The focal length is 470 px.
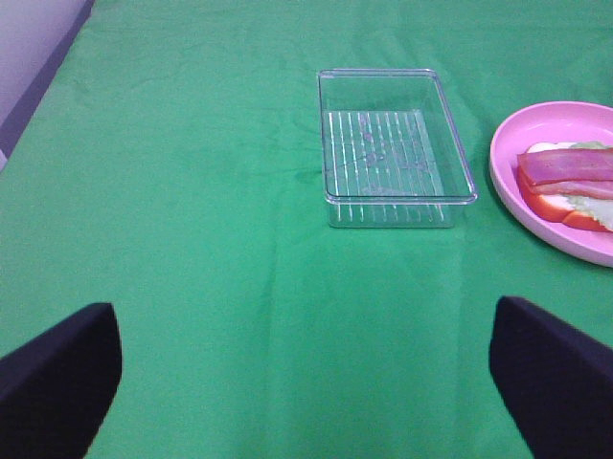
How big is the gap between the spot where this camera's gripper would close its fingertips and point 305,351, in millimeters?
260

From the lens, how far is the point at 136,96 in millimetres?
562

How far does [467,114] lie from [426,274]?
0.236 m

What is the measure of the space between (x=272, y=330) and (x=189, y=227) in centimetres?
13.1

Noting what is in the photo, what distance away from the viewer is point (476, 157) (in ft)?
1.674

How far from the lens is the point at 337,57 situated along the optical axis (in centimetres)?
62.4

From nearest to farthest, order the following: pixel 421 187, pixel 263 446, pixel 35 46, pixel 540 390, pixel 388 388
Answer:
pixel 540 390
pixel 263 446
pixel 388 388
pixel 421 187
pixel 35 46

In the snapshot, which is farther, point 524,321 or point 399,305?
point 399,305

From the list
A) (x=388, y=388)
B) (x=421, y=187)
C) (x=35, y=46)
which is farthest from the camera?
(x=35, y=46)

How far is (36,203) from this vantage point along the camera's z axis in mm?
455

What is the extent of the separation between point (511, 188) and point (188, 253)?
0.318 meters

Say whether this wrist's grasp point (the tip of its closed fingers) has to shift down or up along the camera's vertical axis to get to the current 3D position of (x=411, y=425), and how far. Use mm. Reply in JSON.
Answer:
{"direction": "down", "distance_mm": 122}

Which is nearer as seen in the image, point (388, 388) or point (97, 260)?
point (388, 388)

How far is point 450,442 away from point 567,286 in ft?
0.582

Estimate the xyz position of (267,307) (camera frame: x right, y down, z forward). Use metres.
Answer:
(-0.031, 0.082, 0.391)

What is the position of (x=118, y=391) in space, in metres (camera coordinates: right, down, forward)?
(-0.135, 0.133, 0.347)

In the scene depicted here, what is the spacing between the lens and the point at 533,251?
1.427 ft

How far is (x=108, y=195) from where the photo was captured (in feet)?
1.521

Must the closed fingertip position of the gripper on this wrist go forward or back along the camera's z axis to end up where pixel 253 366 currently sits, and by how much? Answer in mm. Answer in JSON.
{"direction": "forward", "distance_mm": 239}

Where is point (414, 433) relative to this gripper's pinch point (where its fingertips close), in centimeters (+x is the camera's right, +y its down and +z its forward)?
(7.7, 12.6, 21.2)

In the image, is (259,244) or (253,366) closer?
(253,366)

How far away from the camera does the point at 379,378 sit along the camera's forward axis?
357mm

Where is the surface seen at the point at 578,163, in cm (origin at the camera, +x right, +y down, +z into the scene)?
(26.7, -4.4, 46.6)

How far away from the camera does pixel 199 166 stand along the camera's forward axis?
1.615ft

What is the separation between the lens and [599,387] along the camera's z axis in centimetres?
8.2

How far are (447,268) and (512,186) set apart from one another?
0.399 ft

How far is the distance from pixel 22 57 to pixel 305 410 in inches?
21.19
